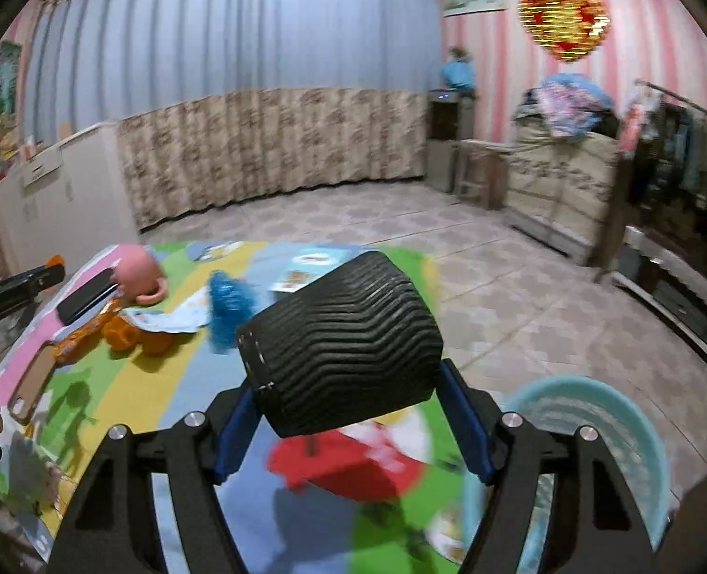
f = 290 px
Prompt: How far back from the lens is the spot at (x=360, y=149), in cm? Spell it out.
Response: two hundred fifty-two centimetres

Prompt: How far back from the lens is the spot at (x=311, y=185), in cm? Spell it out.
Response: two hundred fifty-one centimetres

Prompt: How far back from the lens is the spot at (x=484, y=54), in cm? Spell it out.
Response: one hundred eighty-three centimetres

